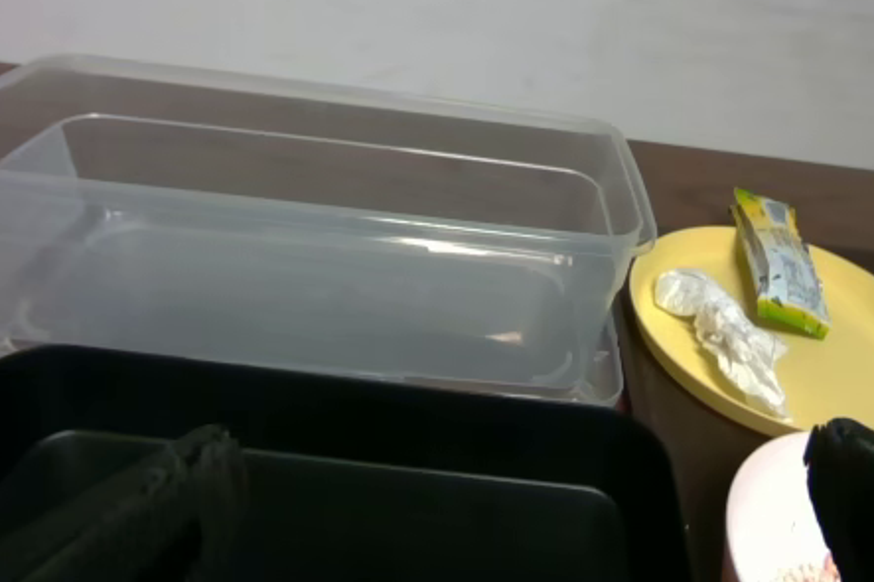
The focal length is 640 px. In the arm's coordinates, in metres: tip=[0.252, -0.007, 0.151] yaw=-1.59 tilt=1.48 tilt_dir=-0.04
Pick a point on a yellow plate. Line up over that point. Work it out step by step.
Yellow plate: at (869, 375)
Going straight down, the gripper lands: below the image
Offset right in the image ≈ 0.228 m
Offset up in the image ≈ 0.206 m
Image right, in the arm's axes = (cos(yaw), sin(yaw)) = (cos(-1.59), sin(-1.59)) = (-0.019, -1.000)
Image up, in the arm's axes = (-sin(yaw), cos(yaw)) = (1.000, -0.019)
Move = offset right · image right + offset up · image up = 0.228 · (-0.019, -1.000) + 0.206 · (1.000, -0.019) = (0.202, -0.232) m
Goal = tip + move = (0.252, -0.007) + (0.202, -0.232) = (0.454, -0.239) m
Distance to move = √(0.202² + (-0.232)²) = 0.308 m
Lined up to begin with (within 0.02 m)? 0.308 ≥ 0.02, so no
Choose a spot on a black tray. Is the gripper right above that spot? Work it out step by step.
Black tray: at (423, 484)
Going straight down, the gripper lands: below the image
Offset right in the image ≈ -0.016 m
Offset up in the image ≈ 0.113 m
Image right, in the arm's axes = (cos(yaw), sin(yaw)) = (cos(-1.59), sin(-1.59)) = (-0.019, -1.000)
Image up, in the arm's axes = (-sin(yaw), cos(yaw)) = (1.000, -0.019)
Move = offset right · image right + offset up · image up = -0.016 · (-0.019, -1.000) + 0.113 · (1.000, -0.019) = (0.113, 0.014) m
Goal = tip + move = (0.252, -0.007) + (0.113, 0.014) = (0.365, 0.007) m
Distance to move = √(0.113² + 0.014²) = 0.114 m
Lined up (within 0.02 m)? 0.114 ≥ 0.02, so no
